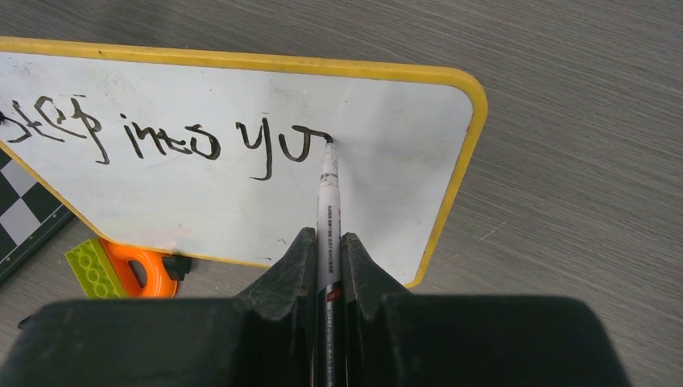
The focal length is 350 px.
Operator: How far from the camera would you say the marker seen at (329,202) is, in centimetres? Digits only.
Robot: 14.3
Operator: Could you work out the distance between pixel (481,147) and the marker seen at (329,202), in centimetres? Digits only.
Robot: 22.1
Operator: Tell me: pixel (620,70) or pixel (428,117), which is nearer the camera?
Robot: pixel (428,117)
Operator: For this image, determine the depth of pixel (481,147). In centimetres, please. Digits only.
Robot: 31.3
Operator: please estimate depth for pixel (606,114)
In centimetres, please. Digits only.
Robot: 29.9
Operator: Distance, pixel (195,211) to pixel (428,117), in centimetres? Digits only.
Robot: 18.8
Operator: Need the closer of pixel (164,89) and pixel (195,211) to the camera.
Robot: pixel (164,89)
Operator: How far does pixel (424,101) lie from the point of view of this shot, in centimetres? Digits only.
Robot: 14.7
